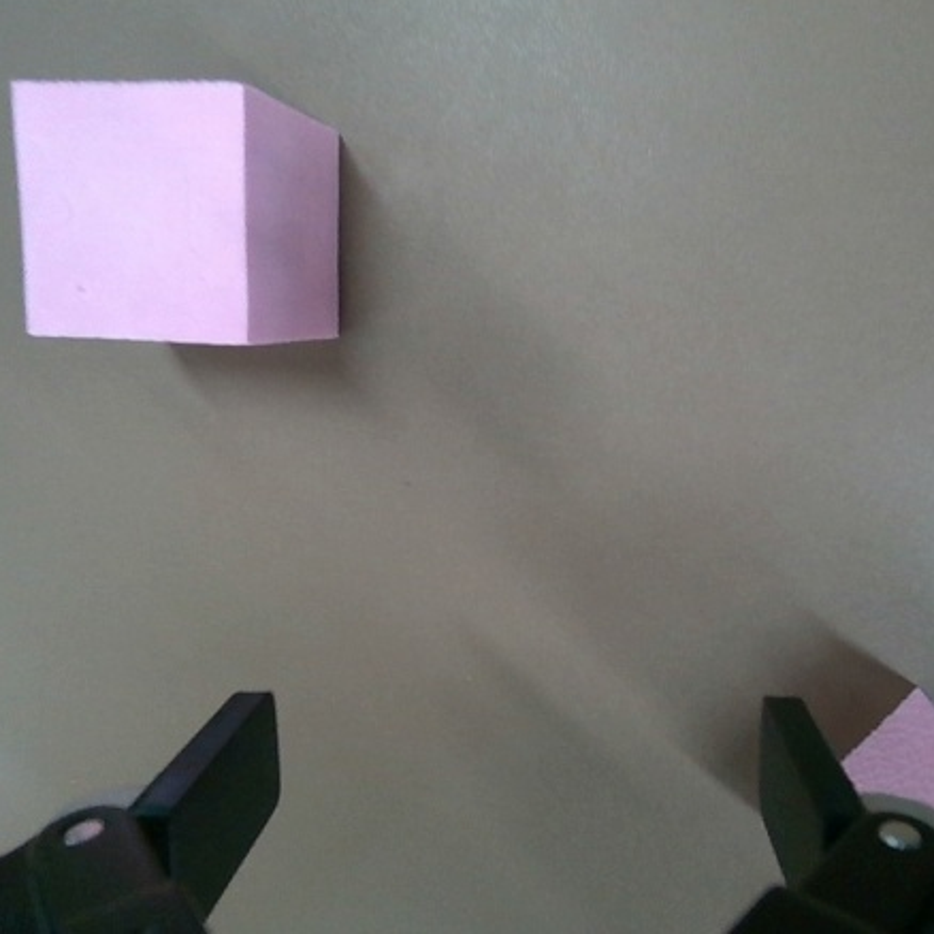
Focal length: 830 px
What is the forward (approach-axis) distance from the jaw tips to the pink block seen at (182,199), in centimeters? 4.1 centimeters
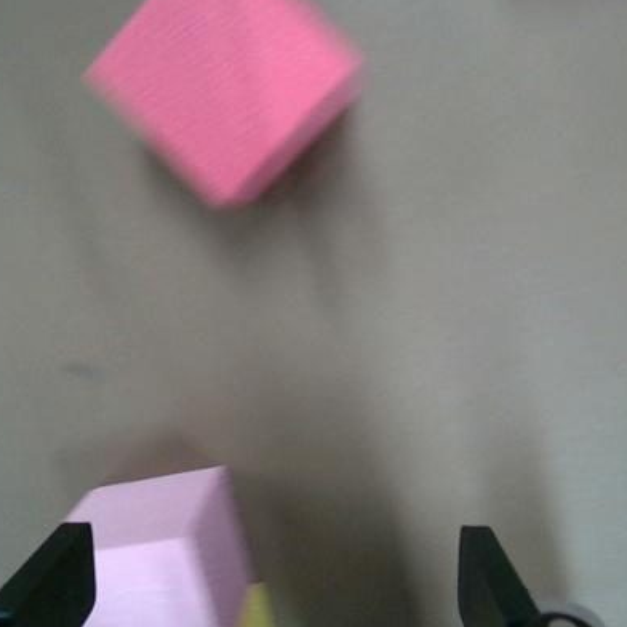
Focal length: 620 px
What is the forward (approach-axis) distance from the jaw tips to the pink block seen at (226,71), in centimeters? 3.6 centimeters
